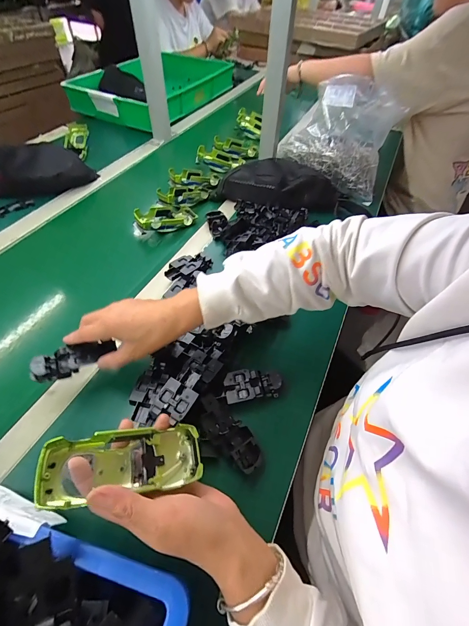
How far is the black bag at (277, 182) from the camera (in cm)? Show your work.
Opposite edges: (219, 183), (338, 197)
Real size ≈ 28.4 cm
Size in the image = √((338 - 219)² + (197 - 183)²) = 120 px
Focal length ≈ 300 px
Depth = focal length · real size / size in the image = 300 · 28.4 / 120 = 71.0 cm
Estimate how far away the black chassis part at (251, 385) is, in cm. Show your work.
Opposite edges: (222, 389), (282, 380)
Real size ≈ 8.3 cm
Size in the image = √((282 - 222)² + (389 - 380)²) = 61 px
Depth = focal length · real size / size in the image = 300 · 8.3 / 61 = 40.8 cm
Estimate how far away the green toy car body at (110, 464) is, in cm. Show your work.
Opposite edges: (35, 477), (200, 455)
Real size ≈ 15.2 cm
Size in the image = √((200 - 35)² + (477 - 455)²) = 166 px
Depth = focal length · real size / size in the image = 300 · 15.2 / 166 = 27.5 cm
